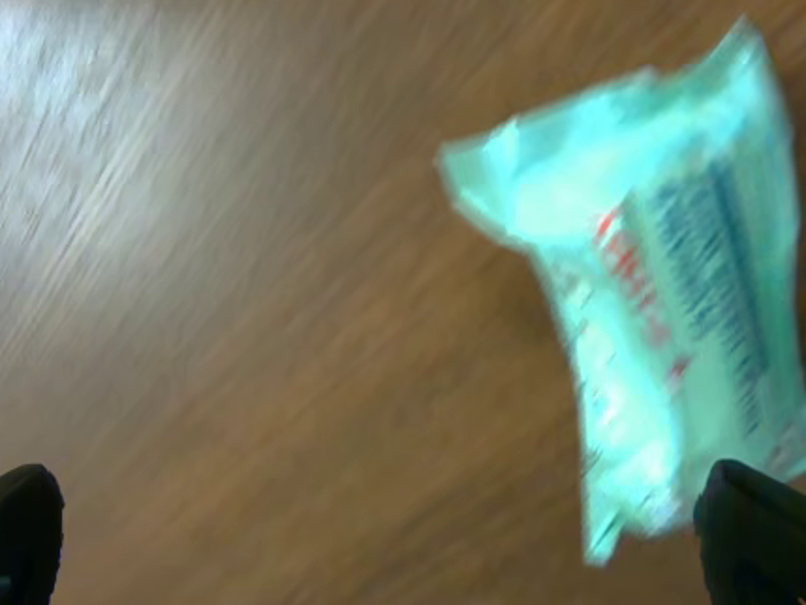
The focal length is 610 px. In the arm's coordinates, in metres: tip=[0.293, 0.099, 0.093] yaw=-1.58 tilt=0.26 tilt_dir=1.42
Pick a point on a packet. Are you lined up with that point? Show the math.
Packet: at (632, 185)
Going straight down, the gripper lands at: (486, 261)
Gap right in the image ≈ 0.034 m
Gap up in the image ≈ 0.037 m
Image right, in the arm's axes = (cos(yaw), sin(yaw)) = (cos(-1.58), sin(-1.58)) = (-0.009, -1.000)
Image up, in the arm's axes = (-sin(yaw), cos(yaw)) = (1.000, -0.009)
Move = gap right × image right + gap up × image up = 0.034 × (-0.009, -1.000) + 0.037 × (1.000, -0.009) = (0.037, -0.034) m
New position = tip + move = (0.293, 0.099) + (0.037, -0.034) = (0.330, 0.065) m
Distance to move = √(0.037² + (-0.034)²) = 0.050 m
Lined up (within 0.02 m)? 0.050 ≥ 0.02, so no
